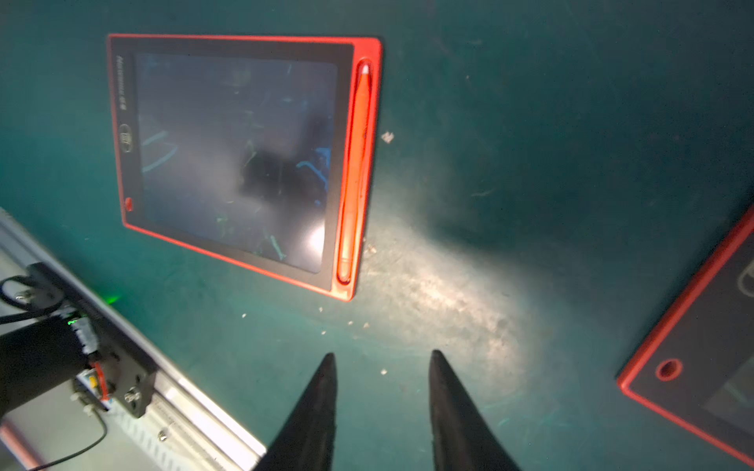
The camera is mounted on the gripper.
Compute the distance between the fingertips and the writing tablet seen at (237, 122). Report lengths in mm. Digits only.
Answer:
175
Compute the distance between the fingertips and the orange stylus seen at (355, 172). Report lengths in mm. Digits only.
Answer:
102
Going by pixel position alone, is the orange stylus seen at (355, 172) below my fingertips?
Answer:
no
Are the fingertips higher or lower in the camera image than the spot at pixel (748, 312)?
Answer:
lower
